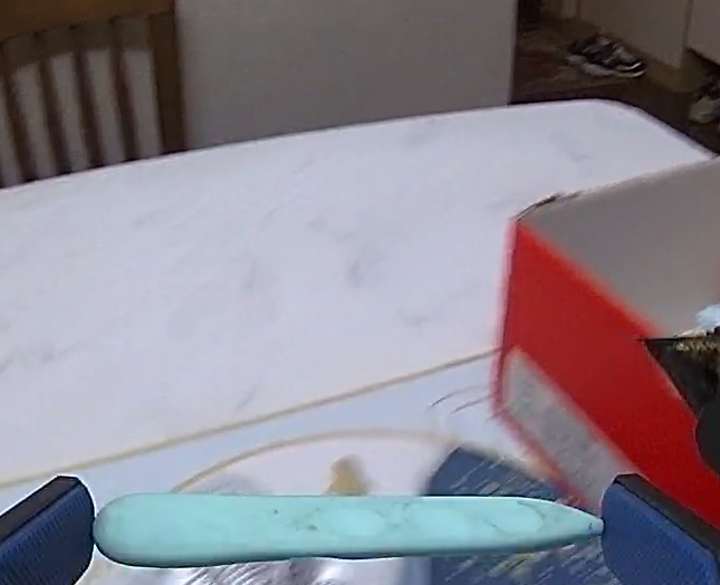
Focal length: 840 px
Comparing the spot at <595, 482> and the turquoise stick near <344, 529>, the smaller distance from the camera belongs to the turquoise stick near <344, 529>.
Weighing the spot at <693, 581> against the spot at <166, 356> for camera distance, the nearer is the spot at <693, 581>.
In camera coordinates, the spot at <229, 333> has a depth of forty-six centimetres.
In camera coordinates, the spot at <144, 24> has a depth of one hundred thirteen centimetres.
